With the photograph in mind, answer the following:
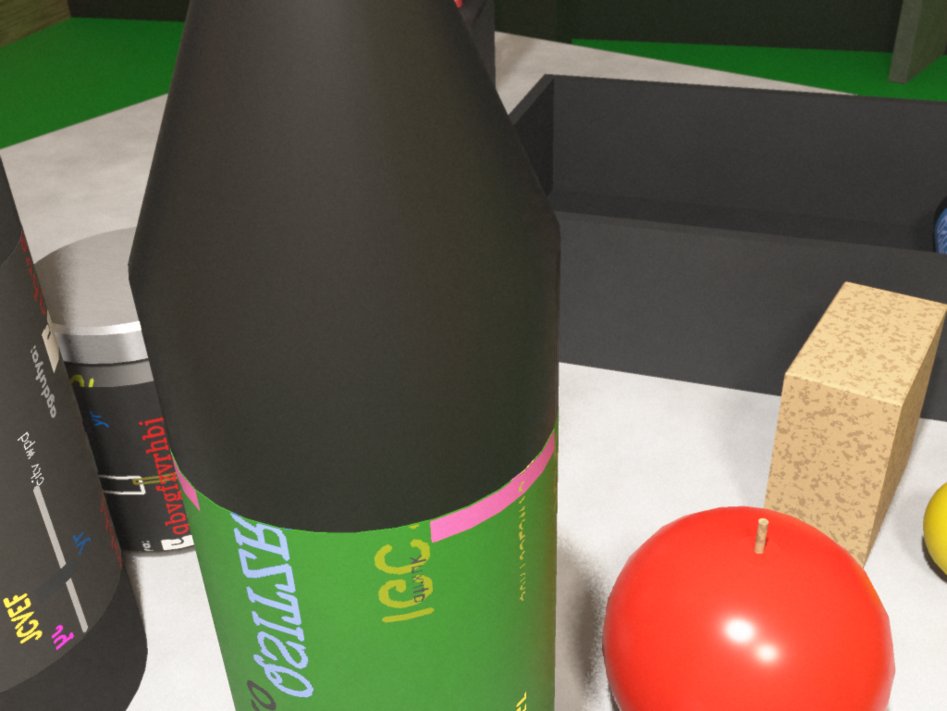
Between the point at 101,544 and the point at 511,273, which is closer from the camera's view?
the point at 511,273

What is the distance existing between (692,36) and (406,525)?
3153mm

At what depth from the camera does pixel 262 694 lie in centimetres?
19.9

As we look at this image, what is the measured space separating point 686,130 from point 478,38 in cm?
17.3

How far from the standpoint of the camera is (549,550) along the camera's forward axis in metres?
0.203

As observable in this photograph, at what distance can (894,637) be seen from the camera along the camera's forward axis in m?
0.334

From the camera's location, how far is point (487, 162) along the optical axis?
155 millimetres

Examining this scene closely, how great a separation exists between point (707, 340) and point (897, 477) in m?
0.102

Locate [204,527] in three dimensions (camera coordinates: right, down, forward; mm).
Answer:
(-49, 31, 182)

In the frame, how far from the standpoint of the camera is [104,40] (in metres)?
3.359

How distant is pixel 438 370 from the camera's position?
15.4cm

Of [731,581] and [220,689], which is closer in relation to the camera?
[731,581]

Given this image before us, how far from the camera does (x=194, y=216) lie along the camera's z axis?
15.0 cm

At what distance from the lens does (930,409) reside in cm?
43.1

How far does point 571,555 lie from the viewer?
1.219 ft

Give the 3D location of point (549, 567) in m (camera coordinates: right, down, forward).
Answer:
(0.016, 0.043, 0.205)

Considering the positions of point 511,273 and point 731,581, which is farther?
point 731,581

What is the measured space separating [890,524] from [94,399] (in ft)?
0.958

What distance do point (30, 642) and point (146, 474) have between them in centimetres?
8.5

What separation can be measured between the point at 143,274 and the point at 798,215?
511 millimetres

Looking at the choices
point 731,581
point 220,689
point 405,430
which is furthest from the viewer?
point 220,689

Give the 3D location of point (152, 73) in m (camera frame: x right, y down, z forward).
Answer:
(-0.969, -0.849, 3.021)

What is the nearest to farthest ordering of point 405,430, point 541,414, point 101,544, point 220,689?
point 405,430 → point 541,414 → point 101,544 → point 220,689
